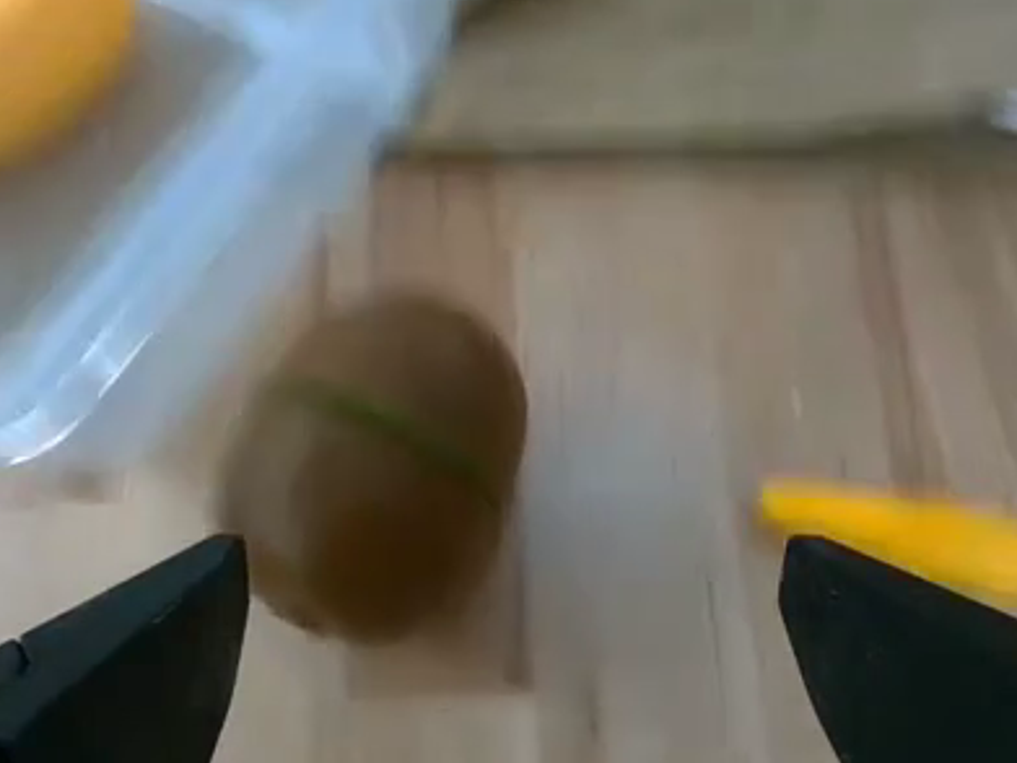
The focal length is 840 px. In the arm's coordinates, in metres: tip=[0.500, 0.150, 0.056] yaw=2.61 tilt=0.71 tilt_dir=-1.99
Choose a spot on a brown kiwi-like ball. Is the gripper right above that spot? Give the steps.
Brown kiwi-like ball: pixel (380, 499)
Spot straight below the gripper: (538, 639)
Gap right in the picture ≈ -0.026 m
Gap up in the picture ≈ 0.018 m
Picture right, in the arm's axes = (cos(yaw), sin(yaw)) = (cos(2.61), sin(2.61)) = (-0.862, 0.507)
Picture up, in the arm's axes = (-sin(yaw), cos(yaw)) = (-0.507, -0.862)
Move = gap right × picture right + gap up × picture up = -0.026 × (-0.862, 0.507) + 0.018 × (-0.507, -0.862) = (0.013, -0.029) m
Goal = tip + move = (0.500, 0.150) + (0.013, -0.029) = (0.513, 0.121) m
Distance to move = √(0.013² + (-0.029)²) = 0.032 m
Lined up (within 0.02 m)? 0.032 ≥ 0.02, so no
